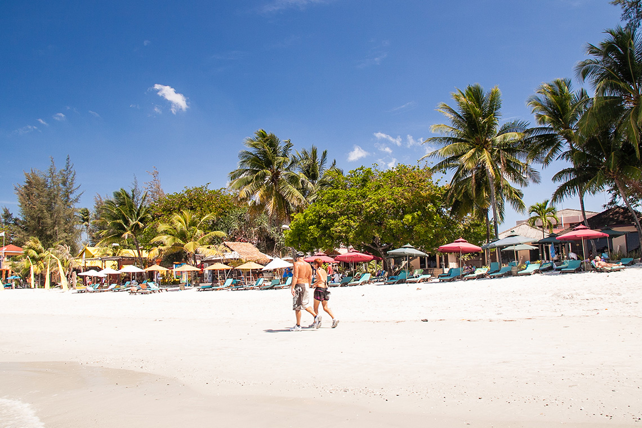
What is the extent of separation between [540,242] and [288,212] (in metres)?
15.9

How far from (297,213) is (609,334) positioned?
74.4ft

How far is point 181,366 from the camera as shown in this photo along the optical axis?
19.6 feet

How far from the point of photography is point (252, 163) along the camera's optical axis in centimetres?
2791

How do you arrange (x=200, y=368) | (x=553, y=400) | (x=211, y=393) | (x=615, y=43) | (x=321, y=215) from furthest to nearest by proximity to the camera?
(x=321, y=215)
(x=615, y=43)
(x=200, y=368)
(x=211, y=393)
(x=553, y=400)

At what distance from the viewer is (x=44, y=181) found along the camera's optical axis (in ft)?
138

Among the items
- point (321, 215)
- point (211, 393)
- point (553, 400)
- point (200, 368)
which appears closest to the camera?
point (553, 400)

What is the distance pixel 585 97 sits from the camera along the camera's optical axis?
1942 cm

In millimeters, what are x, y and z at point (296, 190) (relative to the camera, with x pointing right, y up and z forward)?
(-1643, 1568, 27766)

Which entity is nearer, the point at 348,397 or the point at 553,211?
the point at 348,397

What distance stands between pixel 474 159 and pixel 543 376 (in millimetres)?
18079

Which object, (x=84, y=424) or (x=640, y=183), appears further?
(x=640, y=183)

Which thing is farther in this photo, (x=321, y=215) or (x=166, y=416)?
(x=321, y=215)

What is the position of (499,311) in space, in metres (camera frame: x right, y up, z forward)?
(4.35, -2.37, 10.06)

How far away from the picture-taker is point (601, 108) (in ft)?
53.6

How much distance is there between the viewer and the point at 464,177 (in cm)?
2348

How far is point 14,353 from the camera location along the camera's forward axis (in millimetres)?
7820

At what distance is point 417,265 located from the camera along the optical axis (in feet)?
123

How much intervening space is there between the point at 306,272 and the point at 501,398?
15.2ft

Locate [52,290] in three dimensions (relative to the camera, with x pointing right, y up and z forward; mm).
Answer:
(-20046, -5730, 30859)

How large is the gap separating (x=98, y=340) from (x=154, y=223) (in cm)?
2626

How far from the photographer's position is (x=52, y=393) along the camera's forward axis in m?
5.11

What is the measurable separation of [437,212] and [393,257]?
4.05 m
